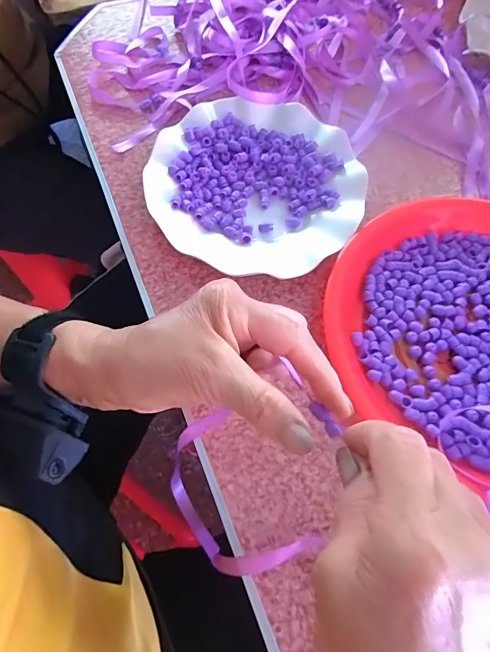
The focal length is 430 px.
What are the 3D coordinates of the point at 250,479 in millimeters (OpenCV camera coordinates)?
(1, 99, 294)

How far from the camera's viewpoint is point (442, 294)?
34.5 cm

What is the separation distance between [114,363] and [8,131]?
49.5cm

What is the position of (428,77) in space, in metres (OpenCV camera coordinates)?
(0.189, -0.263, 0.440)

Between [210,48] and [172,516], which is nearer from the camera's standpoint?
[210,48]

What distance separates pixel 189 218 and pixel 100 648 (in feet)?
0.94

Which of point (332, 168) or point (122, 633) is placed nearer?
point (122, 633)

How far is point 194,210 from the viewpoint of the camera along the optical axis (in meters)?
0.35

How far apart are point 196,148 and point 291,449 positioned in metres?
0.27

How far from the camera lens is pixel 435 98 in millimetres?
431

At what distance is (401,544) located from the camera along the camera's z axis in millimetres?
161

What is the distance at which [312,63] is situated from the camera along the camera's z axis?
0.44 m

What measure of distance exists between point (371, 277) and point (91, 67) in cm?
35.8

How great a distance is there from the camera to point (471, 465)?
0.30 metres

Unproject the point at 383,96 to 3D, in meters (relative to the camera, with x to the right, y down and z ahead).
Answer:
(0.138, -0.237, 0.427)

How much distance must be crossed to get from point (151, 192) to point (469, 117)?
0.33 m

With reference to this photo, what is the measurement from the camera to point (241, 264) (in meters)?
0.33

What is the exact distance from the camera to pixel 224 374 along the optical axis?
0.705 feet

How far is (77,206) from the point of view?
62.0cm

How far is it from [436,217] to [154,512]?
0.76m

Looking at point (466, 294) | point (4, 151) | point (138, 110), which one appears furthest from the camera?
point (4, 151)

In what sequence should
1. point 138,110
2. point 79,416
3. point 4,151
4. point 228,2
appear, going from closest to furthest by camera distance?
point 79,416
point 138,110
point 228,2
point 4,151

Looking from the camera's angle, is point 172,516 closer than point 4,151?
No
